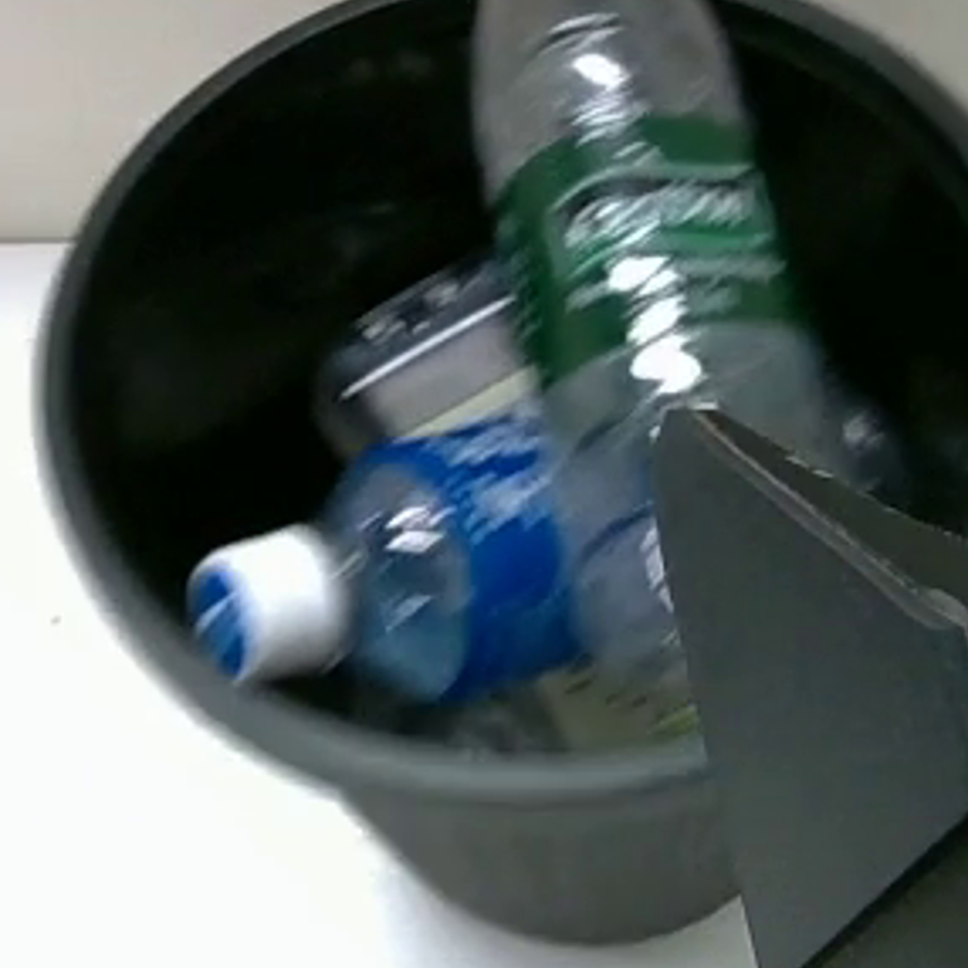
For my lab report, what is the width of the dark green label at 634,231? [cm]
6.2 cm.
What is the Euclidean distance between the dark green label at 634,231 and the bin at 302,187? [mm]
148 mm.
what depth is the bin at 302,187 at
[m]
0.423 m.
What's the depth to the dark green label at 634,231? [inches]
11.7 in.
